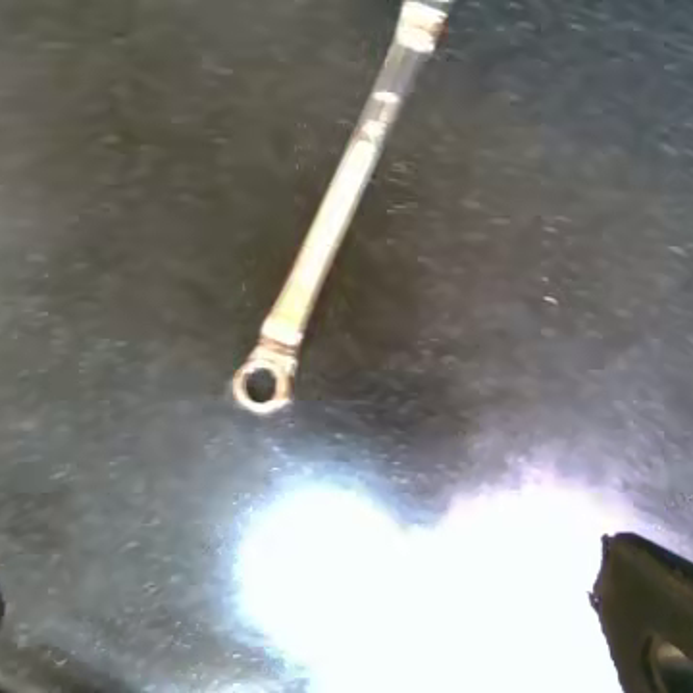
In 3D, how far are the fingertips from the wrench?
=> 172 millimeters, roughly.
